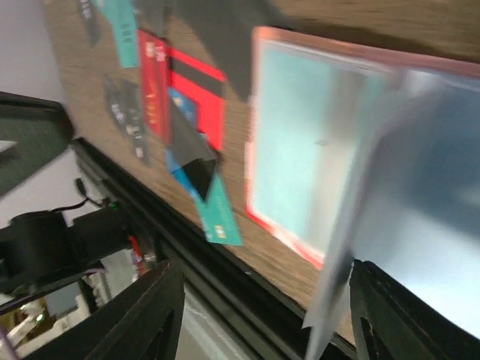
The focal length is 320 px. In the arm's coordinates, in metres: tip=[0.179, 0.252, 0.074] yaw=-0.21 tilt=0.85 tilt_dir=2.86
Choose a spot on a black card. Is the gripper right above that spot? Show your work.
Black card: pixel (136, 130)
Spot straight below the gripper: (382, 207)
Gap right in the image ≈ -0.273 m
Gap up in the image ≈ -0.025 m, ignoring height (the point only appears above the landing spot because of the viewpoint)
Image right, in the arm's axes = (cos(yaw), sin(yaw)) = (cos(-0.21), sin(-0.21)) = (0.978, -0.208)
Image up, in the arm's axes = (-sin(yaw), cos(yaw)) = (0.208, 0.978)
Move = gap right * image right + gap up * image up = -0.273 * (0.978, -0.208) + (-0.025) * (0.208, 0.978) = (-0.272, 0.032) m
Goal = tip + move = (0.179, 0.252) + (-0.272, 0.032) = (-0.093, 0.284) m
Length of the move = sqrt((-0.272)^2 + 0.032^2) = 0.274 m
Lined up (within 0.02 m)? 0.274 >= 0.02, so no
